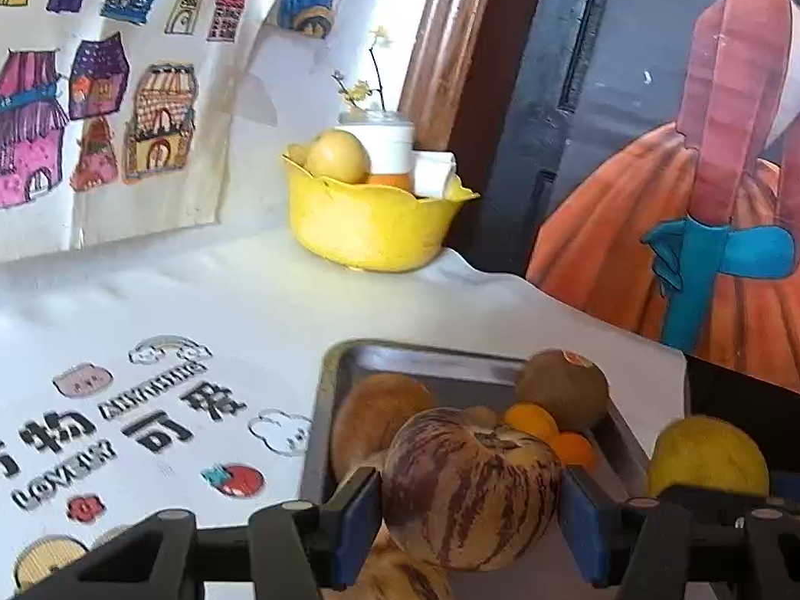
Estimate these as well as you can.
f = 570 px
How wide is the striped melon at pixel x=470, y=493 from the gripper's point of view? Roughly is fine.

4 cm

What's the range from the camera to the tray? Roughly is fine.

24 cm

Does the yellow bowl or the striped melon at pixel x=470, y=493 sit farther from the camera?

the yellow bowl

